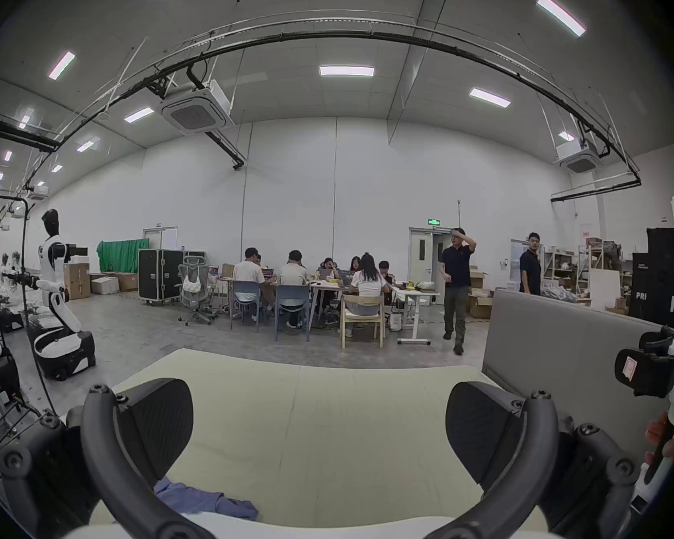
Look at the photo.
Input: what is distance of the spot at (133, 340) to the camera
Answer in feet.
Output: 7.1
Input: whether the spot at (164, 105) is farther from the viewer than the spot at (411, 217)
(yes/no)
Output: No
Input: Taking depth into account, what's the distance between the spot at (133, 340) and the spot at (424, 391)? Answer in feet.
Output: 11.3
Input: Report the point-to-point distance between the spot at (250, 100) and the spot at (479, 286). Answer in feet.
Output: 26.3
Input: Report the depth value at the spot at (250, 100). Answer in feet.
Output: 15.6
